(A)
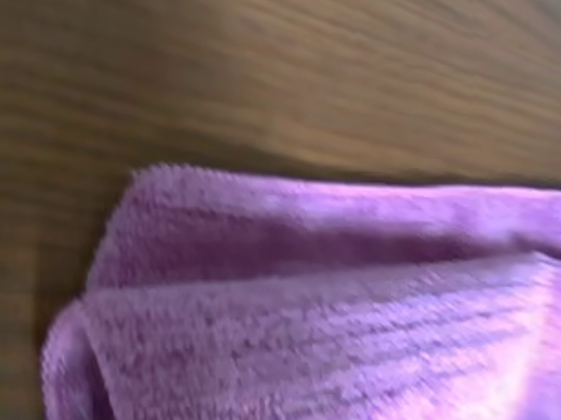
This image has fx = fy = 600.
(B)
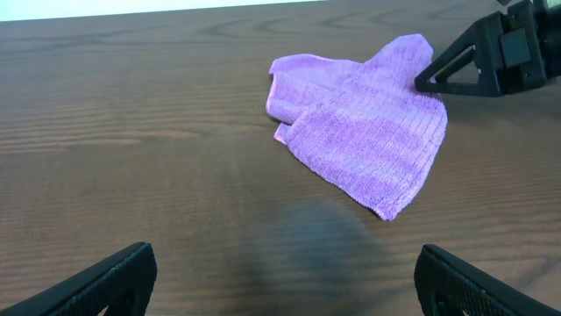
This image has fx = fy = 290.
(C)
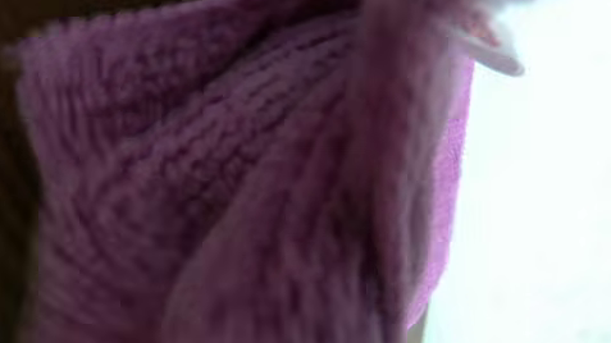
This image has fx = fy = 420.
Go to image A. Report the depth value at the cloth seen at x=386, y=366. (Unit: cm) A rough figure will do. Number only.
17

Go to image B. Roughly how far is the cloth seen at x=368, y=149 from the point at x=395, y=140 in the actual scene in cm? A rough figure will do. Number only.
3

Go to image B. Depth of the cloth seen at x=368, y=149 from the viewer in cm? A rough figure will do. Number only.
29

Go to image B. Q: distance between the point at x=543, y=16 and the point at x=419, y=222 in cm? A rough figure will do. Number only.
19

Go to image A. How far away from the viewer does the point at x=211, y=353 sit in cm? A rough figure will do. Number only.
14

